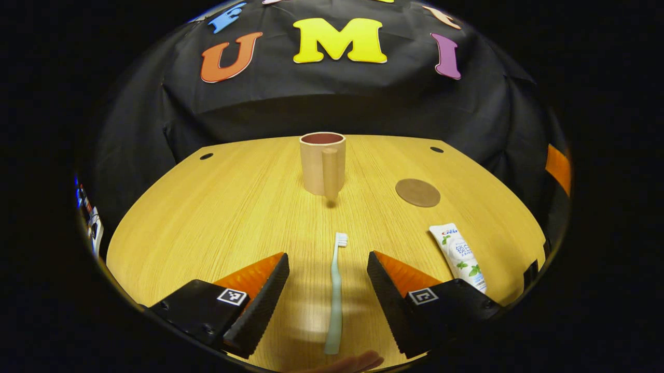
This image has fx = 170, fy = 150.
(1) what is distance of the white toothpaste tube at pixel (x=459, y=255) to the camera
[m] Return JSON.
Solution: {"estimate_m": 0.146}
(2) Is the wooden desktop at pixel (x=229, y=207) set back farther from the camera than the pale green toothbrush at pixel (x=336, y=290)? Return JSON.
Solution: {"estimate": true}
(3) Camera-to-spot at (x=310, y=313) range? [m] Return JSON.
Solution: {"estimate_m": 0.125}
